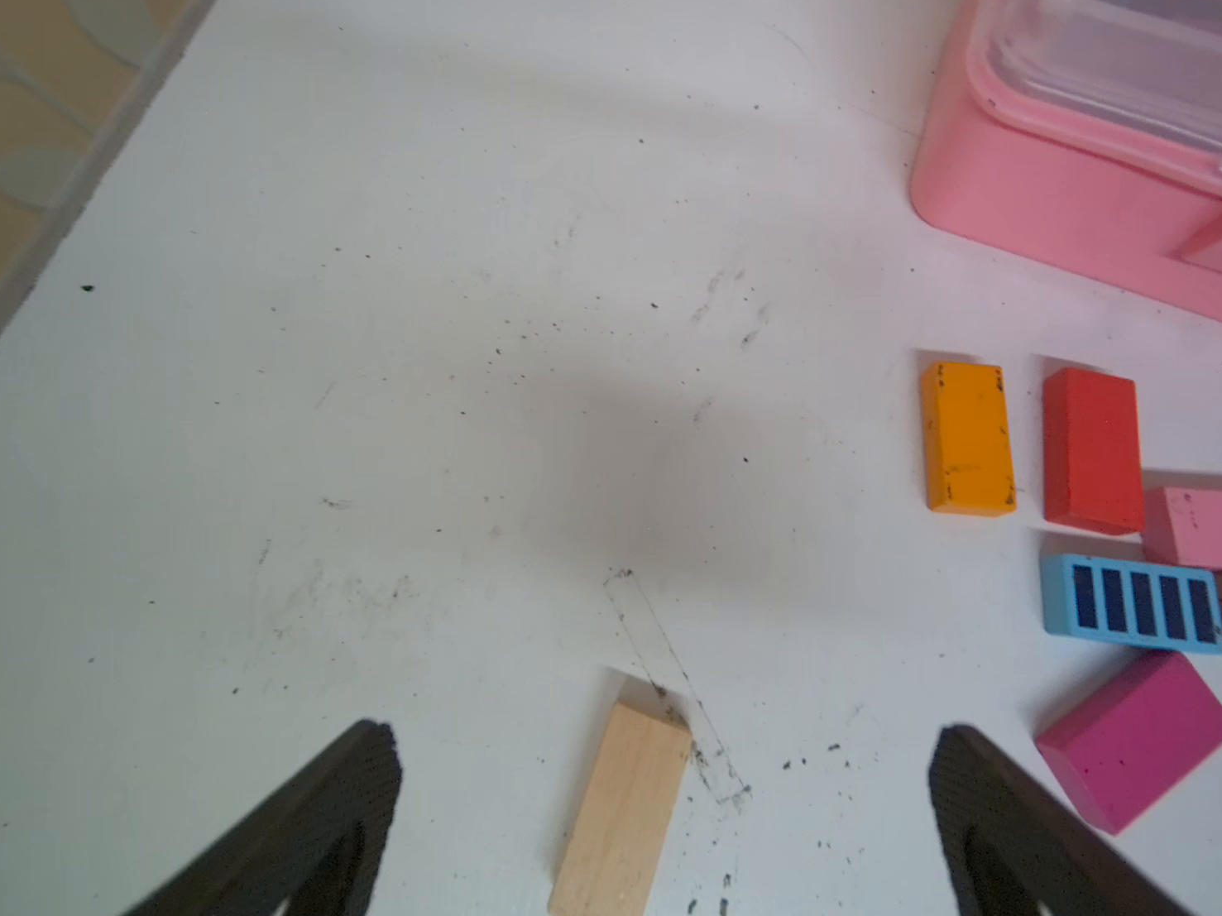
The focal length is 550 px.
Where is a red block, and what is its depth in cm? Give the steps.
Location: (1091, 403)
Edges: (1093, 371), (1094, 531)
Apparent size = sqrt((1094 - 1093)^2 + (531 - 371)^2) = 160 px
True size ≈ 6.2 cm
Depth = focal length * true size / apparent size = 550 * 6.2 / 160 = 21.3 cm
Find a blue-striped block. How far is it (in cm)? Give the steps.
Location: (1135, 602)
Edges: (1128, 643), (1137, 562)
Apparent size = sqrt((1137 - 1128)^2 + (643 - 562)^2) = 81 px
True size ≈ 2.8 cm
Depth = focal length * true size / apparent size = 550 * 2.8 / 81 = 19.0 cm
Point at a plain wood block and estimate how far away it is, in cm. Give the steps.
Location: (639, 768)
Edges: (579, 809), (665, 835)
Apparent size = sqrt((665 - 579)^2 + (835 - 809)^2) = 90 px
True size ≈ 2.9 cm
Depth = focal length * true size / apparent size = 550 * 2.9 / 90 = 17.7 cm
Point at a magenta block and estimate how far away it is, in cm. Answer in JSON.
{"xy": [1118, 751], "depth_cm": 18.6}
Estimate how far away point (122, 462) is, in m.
0.221
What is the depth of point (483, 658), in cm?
20.2
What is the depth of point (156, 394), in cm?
23.0
